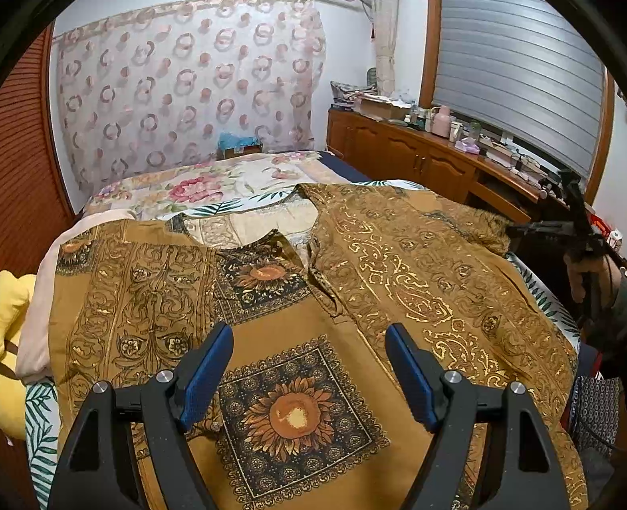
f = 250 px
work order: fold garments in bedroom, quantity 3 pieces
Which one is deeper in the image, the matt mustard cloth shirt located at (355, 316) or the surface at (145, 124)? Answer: The surface at (145, 124).
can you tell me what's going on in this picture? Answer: a gripper with blue pads is held over brown and gold patterned clothes spread out on a bed, with a wooden cabinet and a window behind it.
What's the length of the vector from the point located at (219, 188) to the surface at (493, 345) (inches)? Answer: 43.9 inches.
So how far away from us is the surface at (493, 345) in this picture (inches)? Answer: 7.4 inches.
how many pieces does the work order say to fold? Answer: the work order says 3 pieces.
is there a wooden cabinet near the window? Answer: yes, there's a wooden cabinet running along under the window.
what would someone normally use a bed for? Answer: a bed is normally used for sleeping or resting on.
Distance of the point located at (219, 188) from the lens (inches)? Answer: 40.8 inches.
